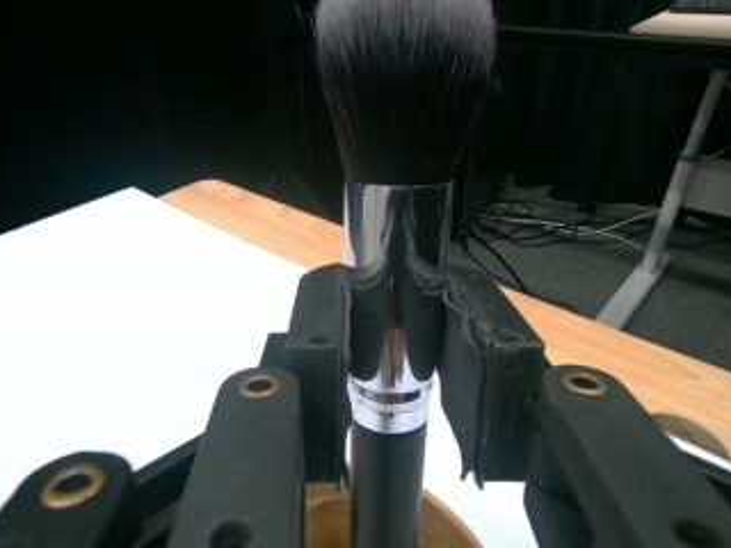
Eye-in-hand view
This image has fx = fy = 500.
### The makeup brush @ x=403, y=229 further away than pixel x=652, y=524?
Yes

### In terms of distance to the camera, which is greater: pixel x=426, y=302 or pixel x=256, y=99?
Pixel x=256, y=99

### what is distance of pixel x=62, y=227 to the camera
A rough figure will do.
Around 19 inches

### camera to pixel x=302, y=343 distance pls
A rough figure will do.
Around 3 inches

### I want to know how far pixel x=85, y=42 is from the camera. A rough figure will do.
Around 35 inches

